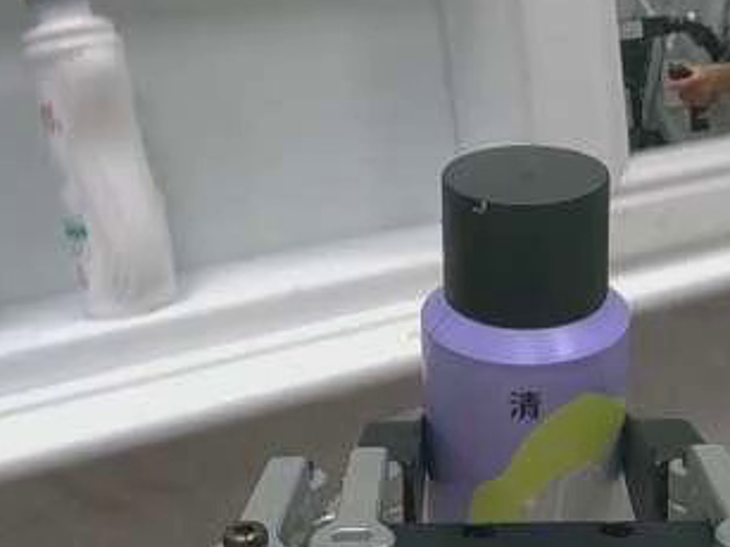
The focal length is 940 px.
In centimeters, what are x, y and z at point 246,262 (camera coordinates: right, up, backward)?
(-5.9, 0.6, -48.3)

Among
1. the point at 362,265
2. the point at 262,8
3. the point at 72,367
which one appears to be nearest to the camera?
the point at 72,367

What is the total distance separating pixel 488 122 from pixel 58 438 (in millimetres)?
243

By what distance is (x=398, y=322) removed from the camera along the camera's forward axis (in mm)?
417

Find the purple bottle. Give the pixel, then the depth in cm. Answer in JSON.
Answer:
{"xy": [521, 360], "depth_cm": 17.3}

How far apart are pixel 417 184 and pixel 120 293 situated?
7.22 inches

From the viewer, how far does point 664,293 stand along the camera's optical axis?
44.2 cm

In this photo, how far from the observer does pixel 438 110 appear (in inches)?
20.24

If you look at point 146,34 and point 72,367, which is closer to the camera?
point 72,367

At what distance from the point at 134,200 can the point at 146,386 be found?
7.7cm

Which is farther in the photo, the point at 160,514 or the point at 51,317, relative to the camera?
the point at 160,514

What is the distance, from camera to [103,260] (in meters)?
0.401

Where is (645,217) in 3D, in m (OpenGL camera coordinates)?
(0.135, 0.027, -0.438)

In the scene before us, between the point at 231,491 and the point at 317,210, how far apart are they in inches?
6.23

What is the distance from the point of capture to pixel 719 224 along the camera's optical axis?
0.453m

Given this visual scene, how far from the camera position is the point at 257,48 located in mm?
481

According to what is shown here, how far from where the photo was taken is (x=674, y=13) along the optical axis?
0.459 m

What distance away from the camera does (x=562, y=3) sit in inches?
16.03
